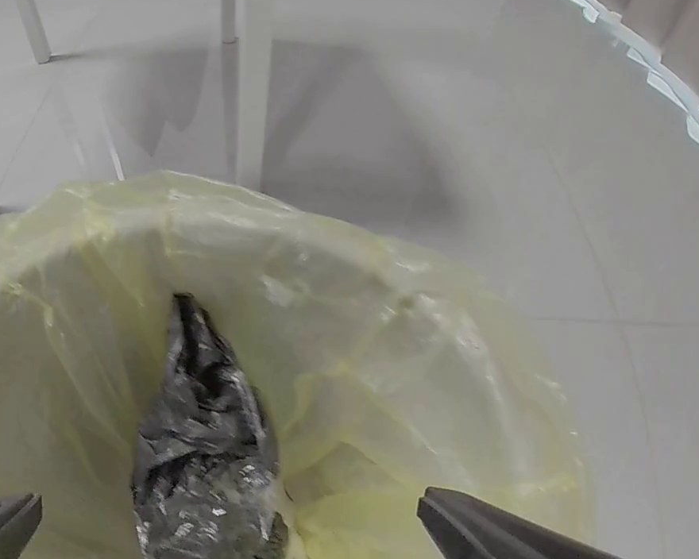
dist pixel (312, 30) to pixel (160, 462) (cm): 78
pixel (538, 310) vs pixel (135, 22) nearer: pixel (538, 310)
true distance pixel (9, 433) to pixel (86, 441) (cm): 4
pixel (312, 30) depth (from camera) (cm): 71
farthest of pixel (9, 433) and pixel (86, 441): pixel (86, 441)
